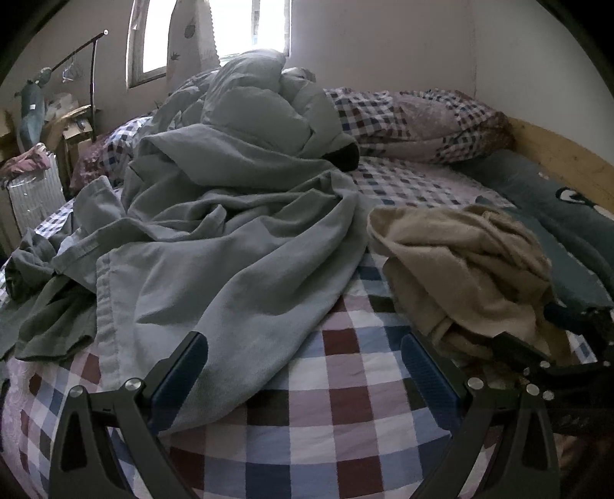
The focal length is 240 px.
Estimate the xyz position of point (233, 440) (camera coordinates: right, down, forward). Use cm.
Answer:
(-4.0, 10.2, 10.5)

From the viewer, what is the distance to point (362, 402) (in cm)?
12.5

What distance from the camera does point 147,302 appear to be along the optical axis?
0.539 ft

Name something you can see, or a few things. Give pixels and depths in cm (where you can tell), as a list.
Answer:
- checked sheet [345,403]: 12.5 cm
- dark green garment [50,319]
- pale grey-blue garment [230,253]: 21.7 cm

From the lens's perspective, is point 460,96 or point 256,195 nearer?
point 256,195

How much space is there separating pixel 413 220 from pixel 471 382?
15.9 cm

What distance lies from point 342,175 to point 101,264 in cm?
33.5

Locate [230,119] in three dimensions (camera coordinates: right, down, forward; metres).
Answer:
(-0.138, -0.280, 0.375)

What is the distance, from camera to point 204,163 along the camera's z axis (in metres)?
0.302

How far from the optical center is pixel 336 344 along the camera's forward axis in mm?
162

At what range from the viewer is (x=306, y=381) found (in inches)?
5.46

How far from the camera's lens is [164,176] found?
29.4 centimetres

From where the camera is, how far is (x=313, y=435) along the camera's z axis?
0.110 m

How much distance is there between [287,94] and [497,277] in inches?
21.09

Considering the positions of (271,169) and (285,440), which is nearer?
(285,440)

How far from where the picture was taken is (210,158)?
0.303m

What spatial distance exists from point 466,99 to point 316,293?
1.160 metres

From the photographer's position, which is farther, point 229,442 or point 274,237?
point 274,237
